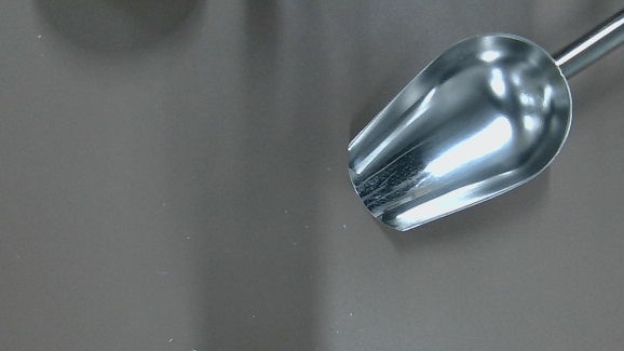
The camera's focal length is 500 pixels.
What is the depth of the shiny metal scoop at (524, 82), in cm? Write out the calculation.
Actual size ≈ 8.1 cm
Endpoints: (503, 33), (556, 155)
Size in pixels = sqrt((556 - 503)^2 + (155 - 33)^2) = 133 px
Depth = focal length * actual size / size in pixels = 500 * 8.1 / 133 = 30.5 cm
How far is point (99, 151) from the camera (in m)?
0.37
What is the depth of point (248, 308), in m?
0.36
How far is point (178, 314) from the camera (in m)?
0.36
